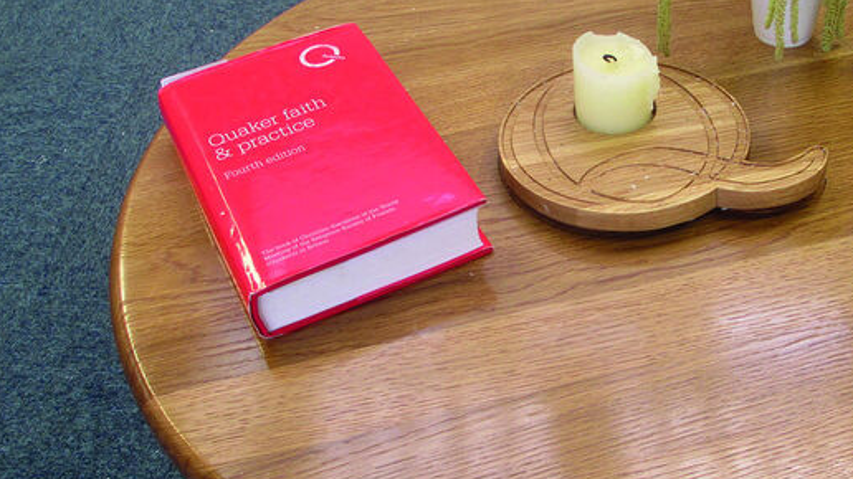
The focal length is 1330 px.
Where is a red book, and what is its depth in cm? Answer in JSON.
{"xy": [318, 177], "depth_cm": 76.8}
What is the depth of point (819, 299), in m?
0.75
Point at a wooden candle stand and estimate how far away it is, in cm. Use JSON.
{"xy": [643, 161], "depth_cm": 82.0}
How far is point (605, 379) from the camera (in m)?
0.72
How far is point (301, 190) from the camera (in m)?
0.76
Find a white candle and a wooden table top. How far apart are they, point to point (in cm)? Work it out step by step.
White candle: at (614, 83), depth ≈ 80.9 cm
Wooden table top: at (665, 342), depth ≈ 73.4 cm
Difference in the image plane ≈ 15.4 cm
Depth difference = 80.9 − 73.4 = 7.5 cm
Distance = √(difference in the image plane² + depth difference²) = √(15.4² + 7.5²) = 17.1 cm
